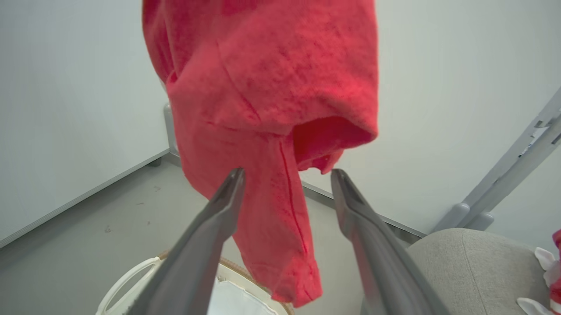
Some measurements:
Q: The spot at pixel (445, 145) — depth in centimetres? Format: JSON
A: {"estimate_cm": 54.4}
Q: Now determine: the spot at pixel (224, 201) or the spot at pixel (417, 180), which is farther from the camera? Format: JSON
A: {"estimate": "spot at pixel (417, 180)"}
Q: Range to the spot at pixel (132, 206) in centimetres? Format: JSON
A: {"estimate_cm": 64.8}
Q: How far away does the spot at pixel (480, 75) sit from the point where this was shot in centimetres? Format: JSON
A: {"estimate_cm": 45.5}
